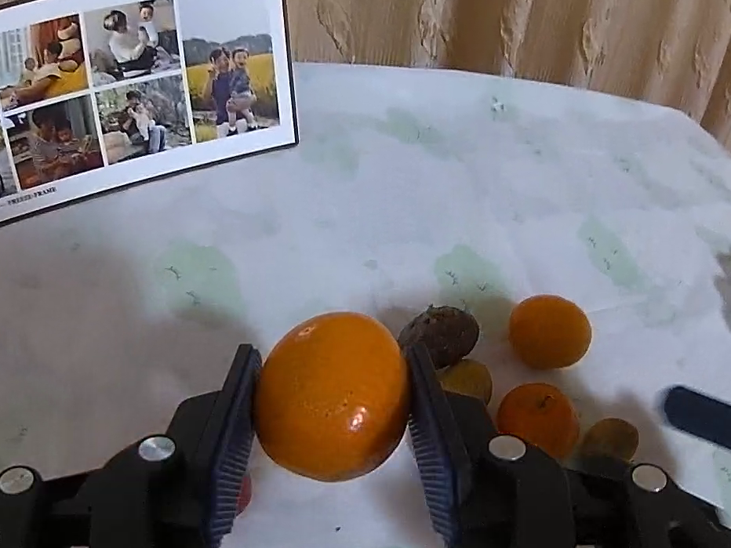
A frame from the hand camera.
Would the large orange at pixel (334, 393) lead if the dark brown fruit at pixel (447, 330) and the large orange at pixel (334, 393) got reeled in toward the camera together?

yes

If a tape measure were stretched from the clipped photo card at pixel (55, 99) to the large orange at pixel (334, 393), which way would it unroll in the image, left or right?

right

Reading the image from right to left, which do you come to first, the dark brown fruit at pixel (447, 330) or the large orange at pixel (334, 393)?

the dark brown fruit

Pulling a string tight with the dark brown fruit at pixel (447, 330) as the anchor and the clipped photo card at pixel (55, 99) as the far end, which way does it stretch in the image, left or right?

left

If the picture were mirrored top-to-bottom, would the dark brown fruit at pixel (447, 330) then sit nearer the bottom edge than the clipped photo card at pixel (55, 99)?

no

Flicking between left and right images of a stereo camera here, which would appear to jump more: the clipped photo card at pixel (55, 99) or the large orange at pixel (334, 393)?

the large orange

